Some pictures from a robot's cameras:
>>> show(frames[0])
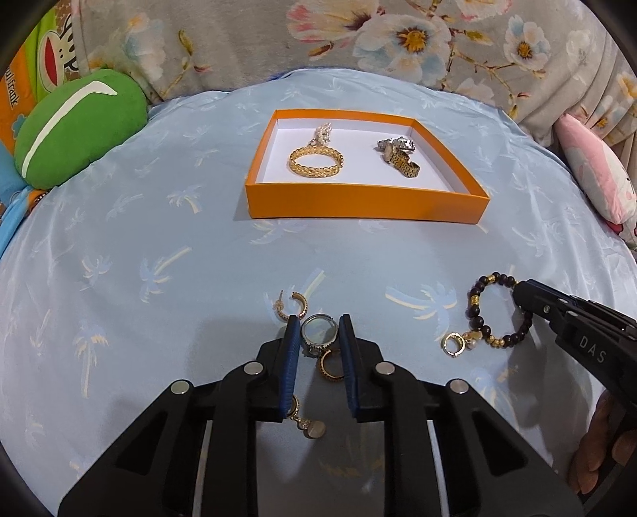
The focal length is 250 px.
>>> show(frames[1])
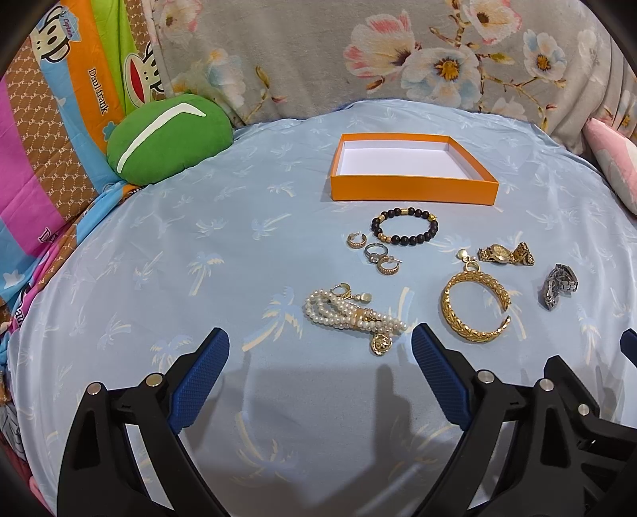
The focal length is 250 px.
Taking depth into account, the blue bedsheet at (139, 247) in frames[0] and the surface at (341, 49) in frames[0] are 51.8 cm apart.
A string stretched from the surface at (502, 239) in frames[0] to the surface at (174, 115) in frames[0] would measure 52.3 cm.
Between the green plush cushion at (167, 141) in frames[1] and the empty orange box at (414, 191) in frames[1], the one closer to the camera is the empty orange box.
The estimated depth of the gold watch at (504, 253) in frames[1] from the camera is 17.7 cm.
